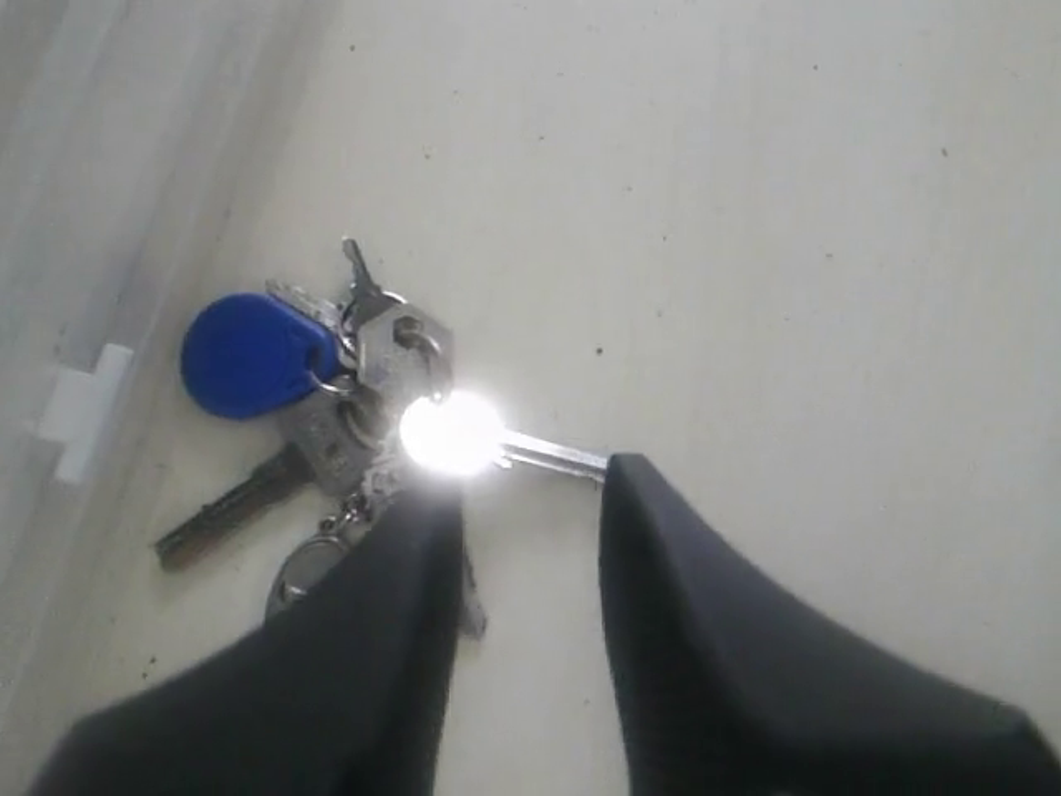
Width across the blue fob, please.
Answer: approx. 3.5 cm
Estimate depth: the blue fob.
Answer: approx. 20.0 cm
